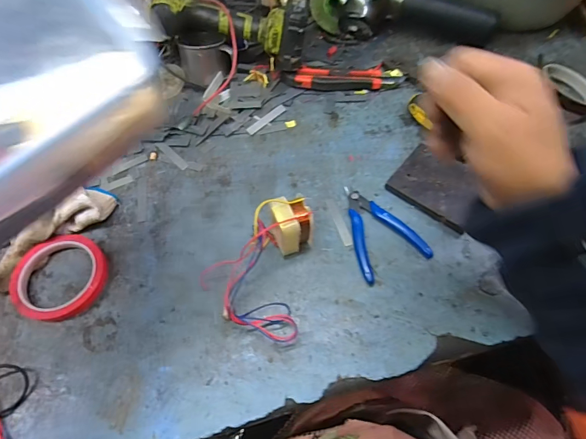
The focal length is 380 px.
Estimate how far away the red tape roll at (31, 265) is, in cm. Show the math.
Opposite edges: (10, 277), (107, 277)
Actual size across the line of sight ≈ 10.9 cm
Size in pixels = 107 − 10 = 97 px
Depth = focal length × actual size / size in pixels = 380 × 10.9 / 97 = 42.7 cm
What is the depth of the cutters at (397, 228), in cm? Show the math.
Opposite edges: (344, 186), (432, 256)
Actual size across the line of sight ≈ 12.9 cm
Size in pixels = √((432 − 344)² + (256 − 186)²) = 112 px
Depth = focal length × actual size / size in pixels = 380 × 12.9 / 112 = 43.8 cm
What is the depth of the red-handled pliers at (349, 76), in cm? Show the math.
Opposite edges: (280, 79), (404, 77)
Actual size across the line of sight ≈ 18.1 cm
Size in pixels = √((404 − 280)² + (79 − 77)²) = 124 px
Depth = focal length × actual size / size in pixels = 380 × 18.1 / 124 = 55.5 cm
